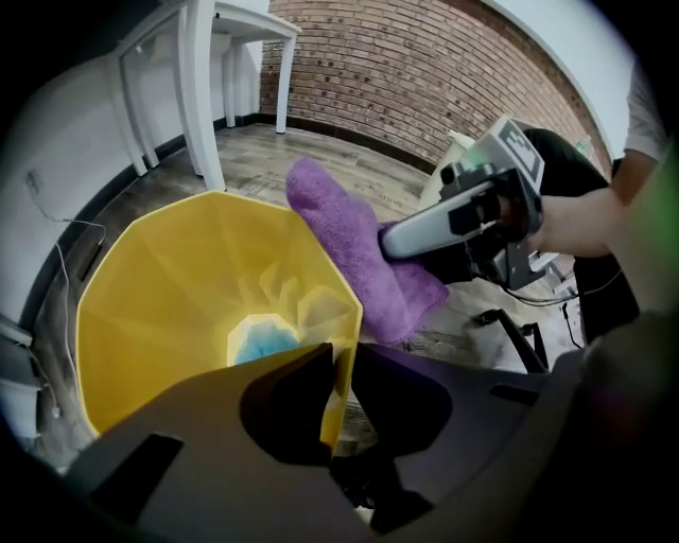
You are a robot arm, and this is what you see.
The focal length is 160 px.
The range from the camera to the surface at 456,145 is 49.8 cm.
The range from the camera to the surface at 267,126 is 102.8 cm.
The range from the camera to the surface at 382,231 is 11.3 cm.
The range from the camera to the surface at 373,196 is 71.4 cm.
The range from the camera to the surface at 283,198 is 56.9 cm.
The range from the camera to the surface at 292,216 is 13.0 cm.
